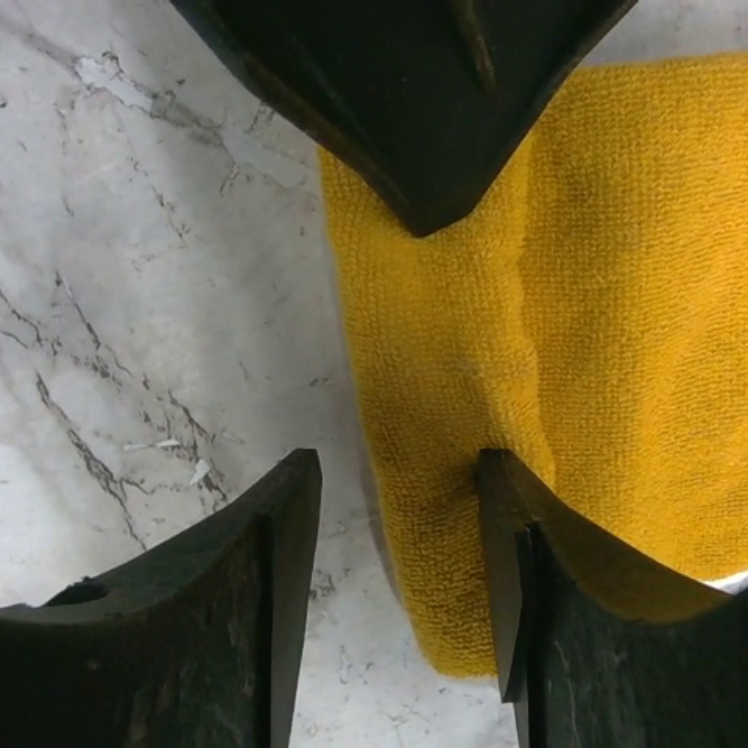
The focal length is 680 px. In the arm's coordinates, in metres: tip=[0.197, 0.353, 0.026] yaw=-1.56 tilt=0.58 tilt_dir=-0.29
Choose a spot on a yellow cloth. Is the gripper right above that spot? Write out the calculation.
Yellow cloth: pixel (745, 310)
Where the gripper would land: (400, 460)
Gap right in the picture ≈ 0.079 m
Gap up in the picture ≈ 0.031 m
Picture right, in the arm's axes = (cos(yaw), sin(yaw)) = (cos(-1.56), sin(-1.56)) = (0.011, -1.000)
Picture up, in the arm's axes = (-sin(yaw), cos(yaw)) = (1.000, 0.011)
Move = gap right · picture right + gap up · picture up = 0.079 · (0.011, -1.000) + 0.031 · (1.000, 0.011) = (0.032, -0.079) m
New position = tip + move = (0.197, 0.353) + (0.032, -0.079) = (0.229, 0.274) m
Length of the move = √(0.032² + (-0.079)²) = 0.085 m
Lined up (within 0.02 m)? 0.085 ≥ 0.02, so no
